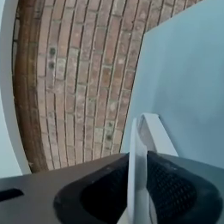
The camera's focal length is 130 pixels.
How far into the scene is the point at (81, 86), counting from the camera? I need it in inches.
Its depth is about 27.2 inches.
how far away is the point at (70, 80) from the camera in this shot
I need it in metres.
Roughly 0.680 metres from the viewpoint.
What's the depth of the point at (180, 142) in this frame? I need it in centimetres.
Maybe 17.3 centimetres.
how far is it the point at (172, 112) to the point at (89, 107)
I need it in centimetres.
Straight line: 58.3 centimetres.
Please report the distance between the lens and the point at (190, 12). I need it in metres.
The camera is 0.165 metres from the point at (190, 12).
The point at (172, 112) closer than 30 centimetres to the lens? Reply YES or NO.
YES
